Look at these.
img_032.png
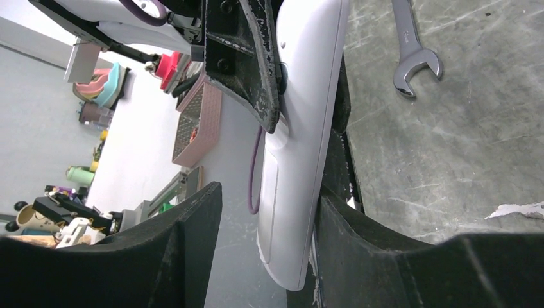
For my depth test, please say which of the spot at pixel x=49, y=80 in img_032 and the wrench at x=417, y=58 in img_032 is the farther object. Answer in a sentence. The more distant is the spot at pixel x=49, y=80 in img_032.
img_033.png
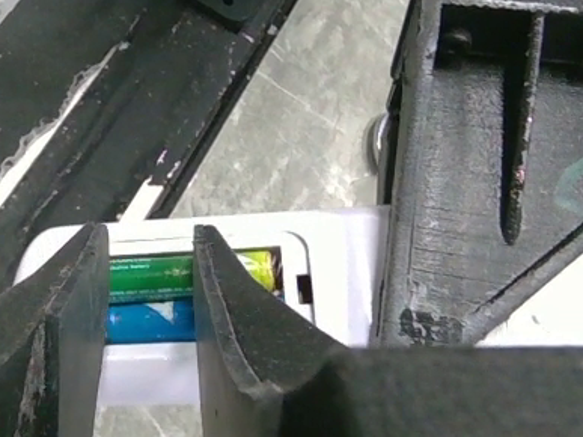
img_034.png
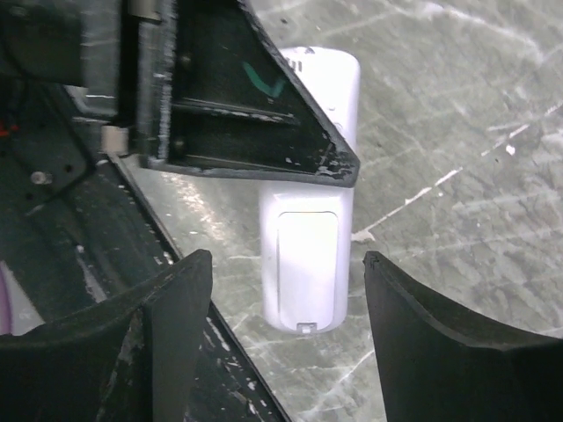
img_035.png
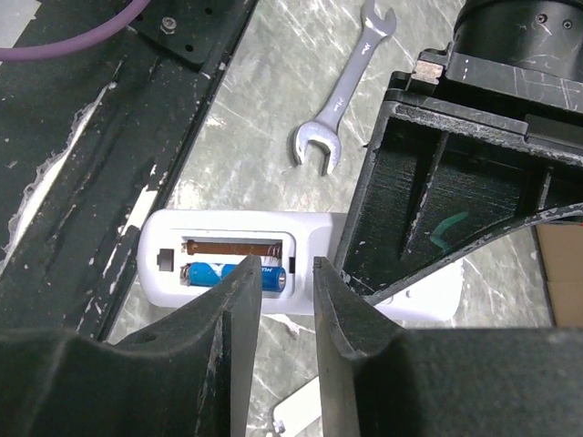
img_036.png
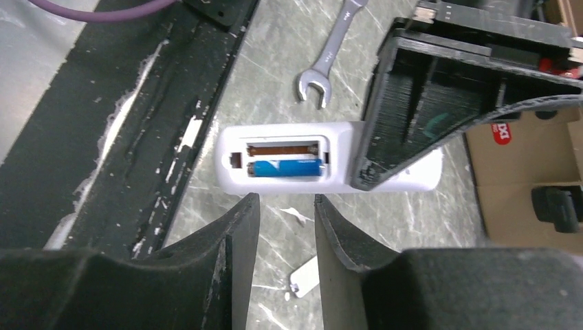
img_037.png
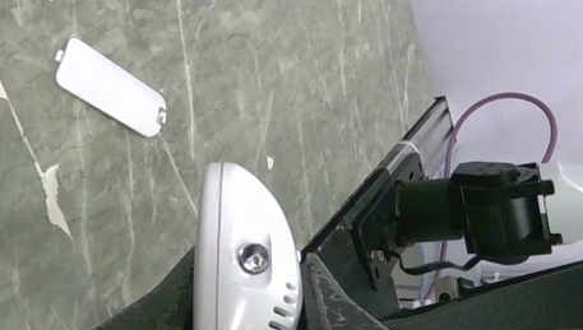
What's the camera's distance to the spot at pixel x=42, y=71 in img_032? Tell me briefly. Close to 255.4 cm.
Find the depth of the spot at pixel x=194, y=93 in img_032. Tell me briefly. About 76.4 cm.
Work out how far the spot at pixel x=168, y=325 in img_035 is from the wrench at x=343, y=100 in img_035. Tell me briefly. Roughly 32.9 cm.
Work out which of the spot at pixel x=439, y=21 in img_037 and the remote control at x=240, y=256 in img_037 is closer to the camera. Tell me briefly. I'd say the remote control at x=240, y=256 in img_037.
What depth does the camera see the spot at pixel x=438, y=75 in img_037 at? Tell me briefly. It's 77.9 cm away.
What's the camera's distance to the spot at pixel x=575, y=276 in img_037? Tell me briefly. About 16.5 cm from the camera.
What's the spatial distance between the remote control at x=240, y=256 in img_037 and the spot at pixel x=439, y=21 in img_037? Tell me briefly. It's about 72.0 cm.
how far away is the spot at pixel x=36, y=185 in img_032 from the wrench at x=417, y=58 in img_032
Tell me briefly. Best guess: 297.5 cm.
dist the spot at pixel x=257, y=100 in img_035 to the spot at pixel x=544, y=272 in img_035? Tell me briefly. It's about 42.5 cm.
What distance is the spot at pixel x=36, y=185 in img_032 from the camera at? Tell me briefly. 230.0 cm or so.
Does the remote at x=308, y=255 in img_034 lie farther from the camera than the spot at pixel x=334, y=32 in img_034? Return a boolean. False
